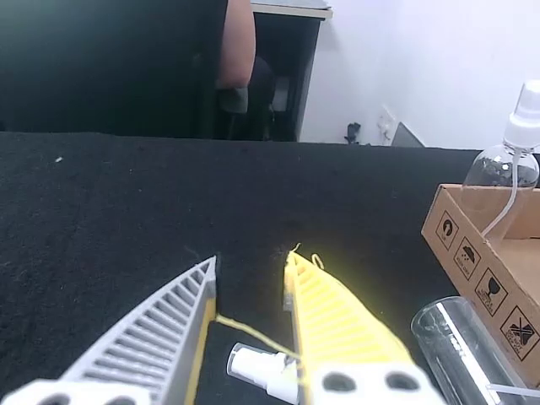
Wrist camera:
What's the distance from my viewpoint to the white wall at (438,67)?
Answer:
About 1143 mm.
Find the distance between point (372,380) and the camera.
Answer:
About 76 mm.
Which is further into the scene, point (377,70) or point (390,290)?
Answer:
Point (377,70).
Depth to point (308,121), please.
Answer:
About 1690 mm.
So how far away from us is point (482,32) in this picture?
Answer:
About 968 mm.
